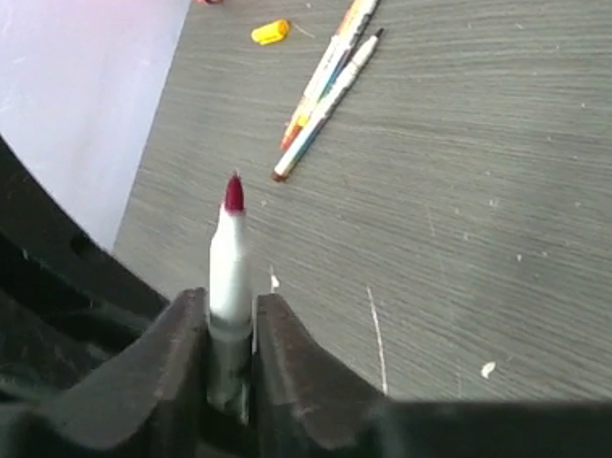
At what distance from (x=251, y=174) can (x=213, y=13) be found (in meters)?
0.224

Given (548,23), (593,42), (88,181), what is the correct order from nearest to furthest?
1. (593,42)
2. (548,23)
3. (88,181)

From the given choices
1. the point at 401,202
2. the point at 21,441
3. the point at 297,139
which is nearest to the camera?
the point at 21,441

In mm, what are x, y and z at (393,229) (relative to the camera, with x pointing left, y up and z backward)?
(-52, -1, -391)

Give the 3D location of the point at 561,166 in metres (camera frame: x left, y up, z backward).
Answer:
(-0.121, 0.030, -0.317)

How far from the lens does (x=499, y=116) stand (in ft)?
1.151

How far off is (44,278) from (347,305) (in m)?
0.278

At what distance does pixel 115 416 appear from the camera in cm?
7.3

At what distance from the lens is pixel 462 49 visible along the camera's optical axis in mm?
382

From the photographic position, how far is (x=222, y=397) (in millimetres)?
133

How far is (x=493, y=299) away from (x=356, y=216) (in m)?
0.118

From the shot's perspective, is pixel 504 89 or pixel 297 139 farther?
pixel 297 139

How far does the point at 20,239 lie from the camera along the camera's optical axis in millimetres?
143

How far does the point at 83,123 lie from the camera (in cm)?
73.0

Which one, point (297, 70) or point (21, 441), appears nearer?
point (21, 441)

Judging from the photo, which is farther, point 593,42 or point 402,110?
point 402,110

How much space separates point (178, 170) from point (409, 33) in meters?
0.301

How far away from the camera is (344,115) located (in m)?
0.451

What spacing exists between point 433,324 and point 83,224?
53.7cm

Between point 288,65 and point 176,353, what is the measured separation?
44.9cm

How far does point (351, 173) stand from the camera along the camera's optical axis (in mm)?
432

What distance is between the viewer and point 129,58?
745mm

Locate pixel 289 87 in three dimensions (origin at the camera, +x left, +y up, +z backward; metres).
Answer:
(0.014, 0.114, -0.512)
